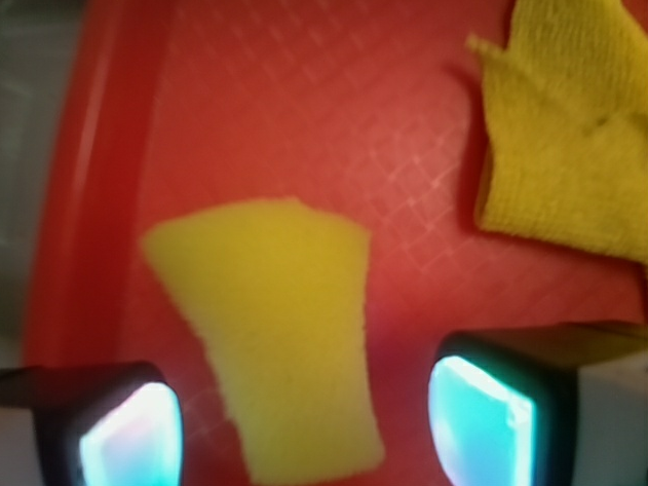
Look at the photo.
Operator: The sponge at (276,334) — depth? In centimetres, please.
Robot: 10.6 centimetres
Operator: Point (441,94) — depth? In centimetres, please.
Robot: 11.0 centimetres
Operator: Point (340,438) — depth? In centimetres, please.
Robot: 10.4 centimetres
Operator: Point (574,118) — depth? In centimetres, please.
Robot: 10.7 centimetres
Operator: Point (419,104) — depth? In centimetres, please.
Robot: 11.0 centimetres
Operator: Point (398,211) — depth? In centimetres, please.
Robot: 10.8 centimetres
